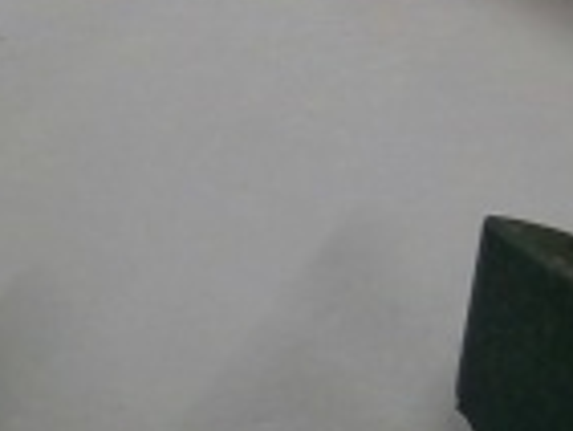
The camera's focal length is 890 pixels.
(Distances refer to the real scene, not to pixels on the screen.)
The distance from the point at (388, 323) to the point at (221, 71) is 2 inches.
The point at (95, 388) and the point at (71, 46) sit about 2 inches from each other.
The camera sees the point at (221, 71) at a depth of 6 inches.
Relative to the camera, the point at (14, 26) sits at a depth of 5 inches.
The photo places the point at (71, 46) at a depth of 5 inches.
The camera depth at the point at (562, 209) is 5 inches.
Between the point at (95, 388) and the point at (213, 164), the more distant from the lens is the point at (213, 164).
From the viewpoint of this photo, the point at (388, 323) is 5 inches away.
